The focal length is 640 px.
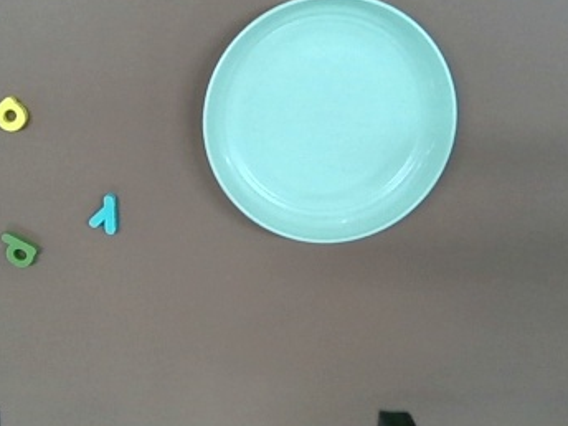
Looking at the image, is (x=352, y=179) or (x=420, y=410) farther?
(x=420, y=410)

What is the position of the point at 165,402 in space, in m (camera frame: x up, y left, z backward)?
(-0.180, 0.114, -0.609)

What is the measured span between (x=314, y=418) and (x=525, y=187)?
0.289 meters

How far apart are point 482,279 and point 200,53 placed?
0.316m

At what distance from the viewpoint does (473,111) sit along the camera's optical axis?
53.3 cm

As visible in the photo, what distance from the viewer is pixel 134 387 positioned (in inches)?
23.71

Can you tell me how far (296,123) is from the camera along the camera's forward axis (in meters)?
0.523

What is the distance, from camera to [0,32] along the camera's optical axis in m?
0.489

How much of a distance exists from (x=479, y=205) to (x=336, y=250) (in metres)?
0.128

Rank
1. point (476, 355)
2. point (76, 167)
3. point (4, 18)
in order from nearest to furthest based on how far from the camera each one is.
point (4, 18) < point (76, 167) < point (476, 355)

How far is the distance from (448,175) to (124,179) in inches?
10.78

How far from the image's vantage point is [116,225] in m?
0.546

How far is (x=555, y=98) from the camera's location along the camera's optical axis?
0.533 meters

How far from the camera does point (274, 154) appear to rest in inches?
20.87

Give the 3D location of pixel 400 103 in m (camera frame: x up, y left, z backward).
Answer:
(0.089, -0.093, -0.522)

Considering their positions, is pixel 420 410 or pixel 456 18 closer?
pixel 456 18

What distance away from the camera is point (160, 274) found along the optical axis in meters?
0.566

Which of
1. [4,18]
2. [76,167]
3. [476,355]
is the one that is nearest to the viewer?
[4,18]

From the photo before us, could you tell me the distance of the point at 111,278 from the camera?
22.22 inches

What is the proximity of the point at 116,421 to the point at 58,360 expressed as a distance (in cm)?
8.4

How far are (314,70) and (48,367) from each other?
367 millimetres

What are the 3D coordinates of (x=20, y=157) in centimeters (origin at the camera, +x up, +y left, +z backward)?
(4.7, 22.3, -52.3)
